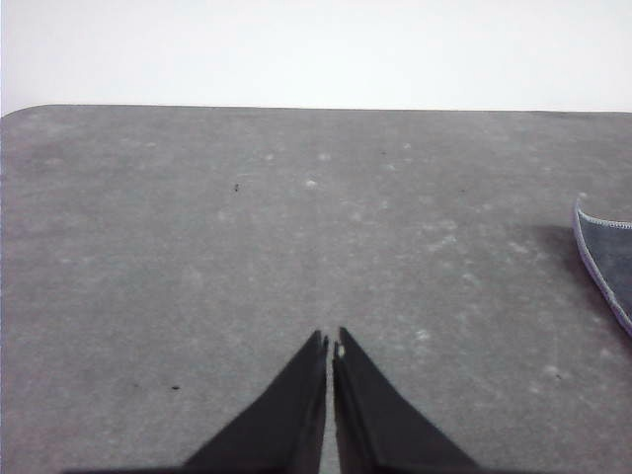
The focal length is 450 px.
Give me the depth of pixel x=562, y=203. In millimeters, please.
approx. 456 mm
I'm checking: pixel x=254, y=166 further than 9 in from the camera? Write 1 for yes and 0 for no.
1
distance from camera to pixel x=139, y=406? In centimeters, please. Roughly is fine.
approx. 24 cm
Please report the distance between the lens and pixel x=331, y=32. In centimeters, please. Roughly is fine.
approx. 65 cm
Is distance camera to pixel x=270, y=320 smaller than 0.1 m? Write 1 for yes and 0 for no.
0
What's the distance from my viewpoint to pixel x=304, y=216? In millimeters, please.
approx. 419 mm
